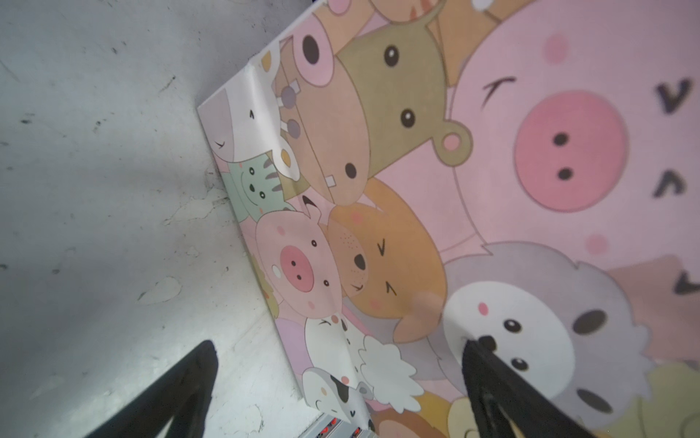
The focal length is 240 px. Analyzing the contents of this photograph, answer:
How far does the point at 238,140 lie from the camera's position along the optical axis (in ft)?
0.43

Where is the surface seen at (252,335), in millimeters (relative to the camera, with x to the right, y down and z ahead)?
(-62, 75, 165)

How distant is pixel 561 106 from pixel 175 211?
0.17 m

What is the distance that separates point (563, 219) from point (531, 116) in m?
0.03

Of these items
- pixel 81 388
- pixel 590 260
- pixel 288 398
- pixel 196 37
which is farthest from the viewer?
pixel 288 398

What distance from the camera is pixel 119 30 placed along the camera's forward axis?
0.391ft

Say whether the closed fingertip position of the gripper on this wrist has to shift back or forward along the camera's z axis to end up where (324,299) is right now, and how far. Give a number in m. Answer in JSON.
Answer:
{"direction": "forward", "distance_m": 0.043}

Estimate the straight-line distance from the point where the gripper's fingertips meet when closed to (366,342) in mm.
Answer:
39

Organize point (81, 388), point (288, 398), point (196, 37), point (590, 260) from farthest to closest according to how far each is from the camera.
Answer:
point (288, 398) > point (196, 37) > point (81, 388) > point (590, 260)

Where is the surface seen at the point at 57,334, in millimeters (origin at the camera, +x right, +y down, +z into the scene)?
(-116, 45, 98)

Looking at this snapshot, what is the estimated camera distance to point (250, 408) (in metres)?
0.16

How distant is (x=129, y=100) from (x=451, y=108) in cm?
14.8

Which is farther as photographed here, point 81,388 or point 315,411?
point 315,411

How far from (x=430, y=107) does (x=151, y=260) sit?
143 mm

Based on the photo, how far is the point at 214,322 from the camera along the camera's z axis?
14.7cm

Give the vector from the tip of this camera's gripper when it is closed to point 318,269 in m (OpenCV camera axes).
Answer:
(-0.014, -0.023, 0.038)

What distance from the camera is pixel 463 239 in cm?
8.4

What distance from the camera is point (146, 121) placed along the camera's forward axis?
126 millimetres

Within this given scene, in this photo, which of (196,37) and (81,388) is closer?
(81,388)

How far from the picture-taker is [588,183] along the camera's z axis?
63 mm

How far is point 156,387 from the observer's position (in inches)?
2.73

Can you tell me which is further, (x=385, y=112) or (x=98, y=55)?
(x=98, y=55)

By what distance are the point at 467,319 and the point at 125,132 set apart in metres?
0.17

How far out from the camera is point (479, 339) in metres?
0.09

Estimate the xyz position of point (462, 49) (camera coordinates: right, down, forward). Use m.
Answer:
(0.033, -0.043, 0.069)

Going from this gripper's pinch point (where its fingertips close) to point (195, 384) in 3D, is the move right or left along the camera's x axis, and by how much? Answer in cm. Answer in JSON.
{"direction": "left", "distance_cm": 4.8}

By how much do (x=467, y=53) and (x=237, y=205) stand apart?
0.14 m
